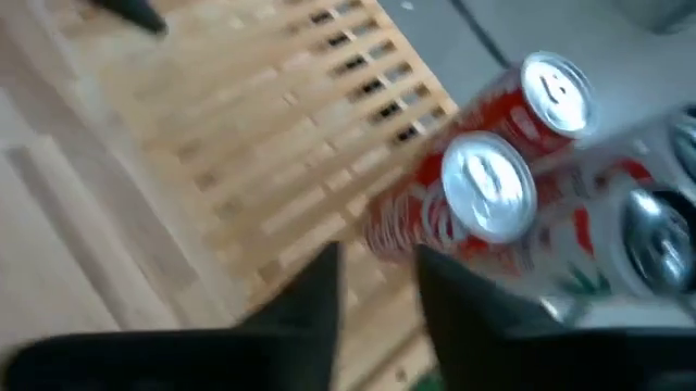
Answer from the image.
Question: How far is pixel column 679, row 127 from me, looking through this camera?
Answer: About 18.1 centimeters

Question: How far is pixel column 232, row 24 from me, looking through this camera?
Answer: About 29.8 centimeters

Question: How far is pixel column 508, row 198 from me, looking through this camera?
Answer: About 17.8 centimeters

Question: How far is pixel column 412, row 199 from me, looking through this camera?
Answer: About 19.9 centimeters

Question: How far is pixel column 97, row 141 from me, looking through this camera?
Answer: About 40.0 centimeters

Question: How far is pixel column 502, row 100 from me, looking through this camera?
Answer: About 21.8 centimeters

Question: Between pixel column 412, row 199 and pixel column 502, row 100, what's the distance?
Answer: About 8.7 centimeters

